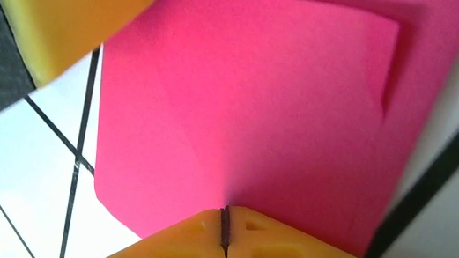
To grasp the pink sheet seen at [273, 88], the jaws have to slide right.
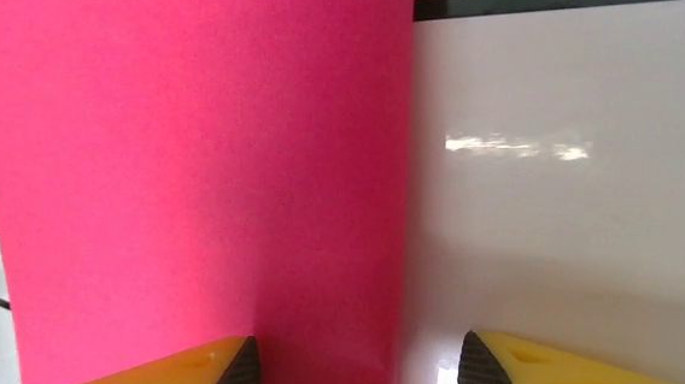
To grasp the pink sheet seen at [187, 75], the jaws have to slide left.
